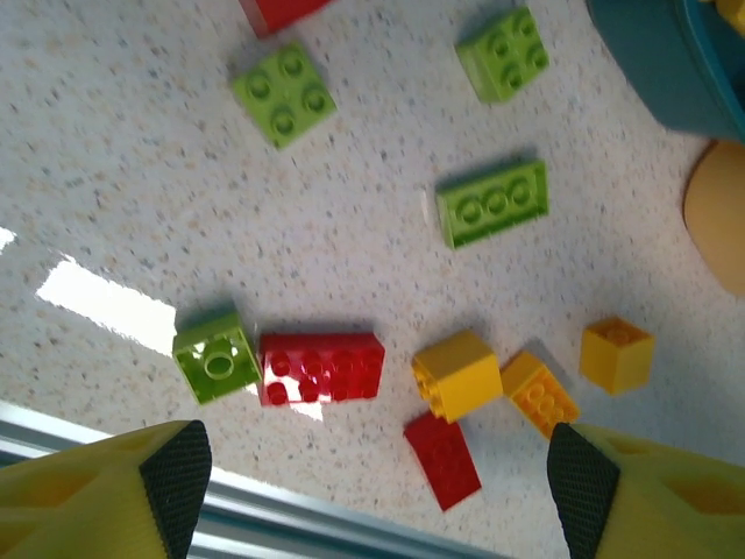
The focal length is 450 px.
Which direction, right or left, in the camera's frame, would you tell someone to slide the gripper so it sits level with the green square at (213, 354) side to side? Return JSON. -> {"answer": "left"}
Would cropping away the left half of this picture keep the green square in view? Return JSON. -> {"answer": "no"}
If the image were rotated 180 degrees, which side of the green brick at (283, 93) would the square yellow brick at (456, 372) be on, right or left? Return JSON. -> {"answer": "left"}
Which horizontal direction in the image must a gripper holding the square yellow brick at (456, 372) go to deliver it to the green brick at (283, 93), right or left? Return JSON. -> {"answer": "left"}
